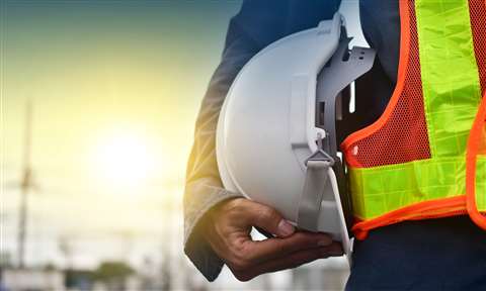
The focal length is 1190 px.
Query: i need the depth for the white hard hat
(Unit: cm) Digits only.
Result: 152
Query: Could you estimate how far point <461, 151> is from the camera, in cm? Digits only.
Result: 143
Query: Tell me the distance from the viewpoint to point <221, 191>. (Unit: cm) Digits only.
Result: 161
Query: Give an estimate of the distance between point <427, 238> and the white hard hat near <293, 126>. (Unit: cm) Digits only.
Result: 22
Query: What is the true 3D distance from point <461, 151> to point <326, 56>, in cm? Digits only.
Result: 23
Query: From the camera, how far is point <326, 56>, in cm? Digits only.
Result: 155
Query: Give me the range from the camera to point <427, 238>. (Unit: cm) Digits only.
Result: 147
